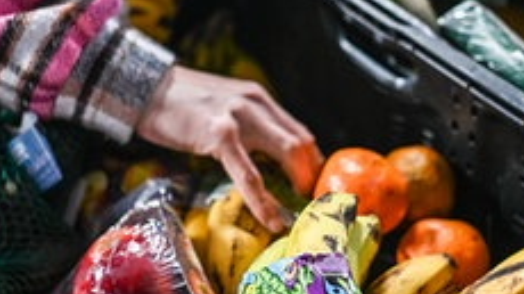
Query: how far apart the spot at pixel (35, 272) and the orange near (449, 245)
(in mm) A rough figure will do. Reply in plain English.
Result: Measured point to point, the spot at pixel (35, 272) and the orange near (449, 245) are 303mm apart.
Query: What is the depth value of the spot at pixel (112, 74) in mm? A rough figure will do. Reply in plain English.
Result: The camera depth at the spot at pixel (112, 74) is 927mm.
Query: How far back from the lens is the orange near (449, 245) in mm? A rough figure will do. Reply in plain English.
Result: The camera sees the orange near (449, 245) at a depth of 946mm.
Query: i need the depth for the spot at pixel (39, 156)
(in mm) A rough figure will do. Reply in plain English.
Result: Seen from the camera, the spot at pixel (39, 156) lies at a depth of 952mm.
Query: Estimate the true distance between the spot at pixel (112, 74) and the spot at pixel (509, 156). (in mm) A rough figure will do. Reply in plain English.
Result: The direct distance between the spot at pixel (112, 74) and the spot at pixel (509, 156) works out to 301mm.
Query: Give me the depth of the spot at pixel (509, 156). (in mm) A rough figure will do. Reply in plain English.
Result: Relative to the camera, the spot at pixel (509, 156) sits at a depth of 958mm.
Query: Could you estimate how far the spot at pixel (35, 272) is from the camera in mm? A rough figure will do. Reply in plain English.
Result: The spot at pixel (35, 272) is at a depth of 917mm.
